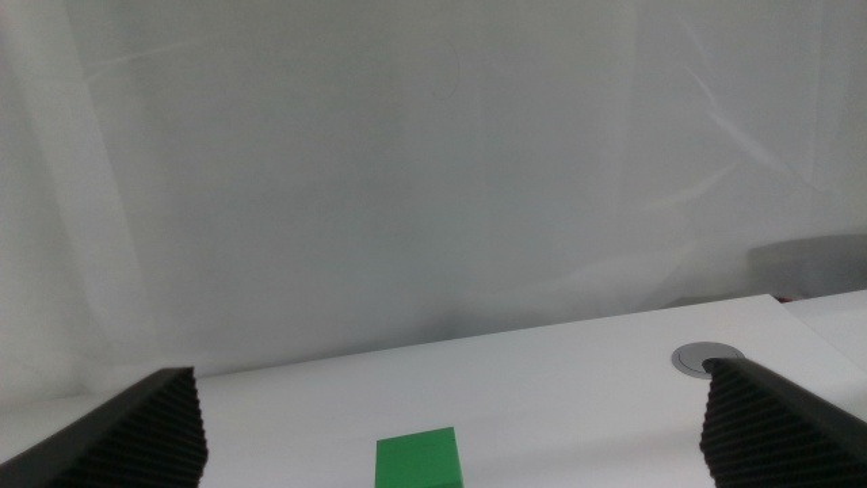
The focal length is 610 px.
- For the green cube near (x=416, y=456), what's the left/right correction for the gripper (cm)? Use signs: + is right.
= -1.6
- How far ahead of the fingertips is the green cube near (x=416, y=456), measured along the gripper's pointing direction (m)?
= 0.207
